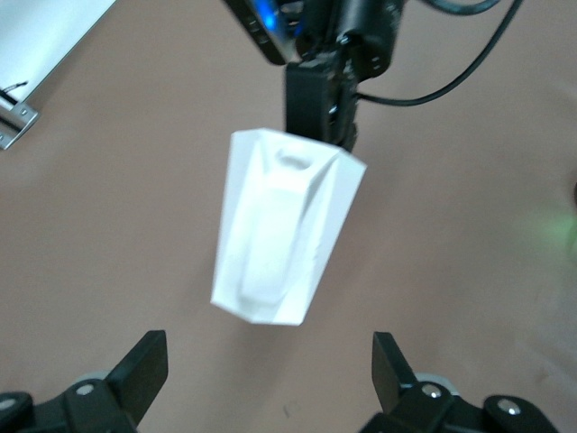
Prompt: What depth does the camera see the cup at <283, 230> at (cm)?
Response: Close to 22.2 cm.

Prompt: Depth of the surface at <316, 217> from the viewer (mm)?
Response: The depth is 227 mm.

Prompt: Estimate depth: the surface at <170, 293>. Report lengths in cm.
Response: The surface at <170, 293> sits about 58.5 cm away.

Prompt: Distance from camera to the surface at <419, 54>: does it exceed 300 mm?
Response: Yes.

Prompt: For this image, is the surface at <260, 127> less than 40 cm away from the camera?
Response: No.

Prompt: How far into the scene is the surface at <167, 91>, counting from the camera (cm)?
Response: 63.7 cm or so.

